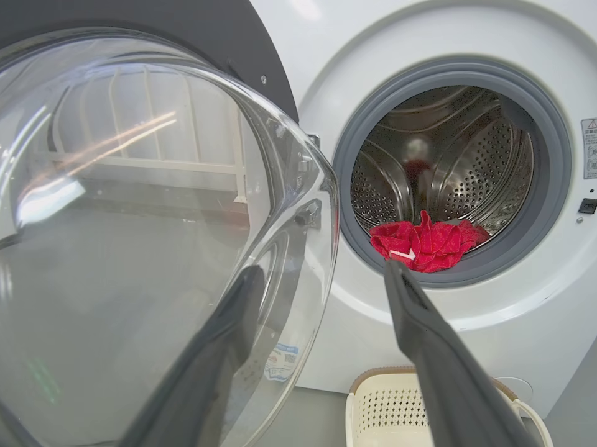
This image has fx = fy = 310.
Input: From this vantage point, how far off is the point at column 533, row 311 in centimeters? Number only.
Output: 41.7
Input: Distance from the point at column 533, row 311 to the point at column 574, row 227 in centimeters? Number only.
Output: 13.7
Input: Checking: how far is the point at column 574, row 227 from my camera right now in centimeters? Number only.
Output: 37.0
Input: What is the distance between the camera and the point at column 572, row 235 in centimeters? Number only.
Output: 37.6
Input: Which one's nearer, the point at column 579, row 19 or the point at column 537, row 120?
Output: point at column 579, row 19
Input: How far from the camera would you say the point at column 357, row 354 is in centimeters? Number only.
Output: 52.3
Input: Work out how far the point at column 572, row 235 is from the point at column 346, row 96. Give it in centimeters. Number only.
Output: 36.2
